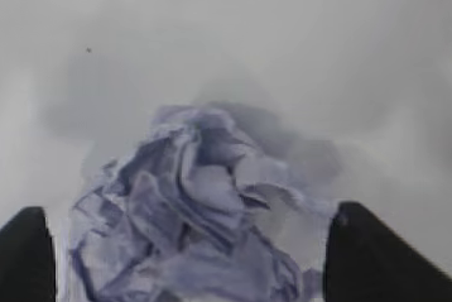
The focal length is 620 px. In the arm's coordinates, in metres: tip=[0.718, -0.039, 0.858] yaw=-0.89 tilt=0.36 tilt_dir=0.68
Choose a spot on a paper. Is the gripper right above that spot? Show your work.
Paper: pixel (190, 244)
Spot straight below the gripper: (183, 193)
Error right in the image ≈ 0.001 m
Error up in the image ≈ -0.010 m
Image right, in the arm's axes = (cos(yaw), sin(yaw)) = (cos(-0.89), sin(-0.89)) = (0.629, -0.777)
Image up, in the arm's axes = (-sin(yaw), cos(yaw)) = (0.777, 0.629)
Move = error right × image right + error up × image up = 0.001 × (0.629, -0.777) + (-0.010) × (0.777, 0.629) = (-0.007, -0.007) m
Goal = tip + move = (0.718, -0.039) + (-0.007, -0.007) = (0.711, -0.046) m
Distance to move = √((-0.007)² + (-0.007)²) = 0.010 m
Lined up (within 0.02 m)? 0.010 < 0.02, so yes
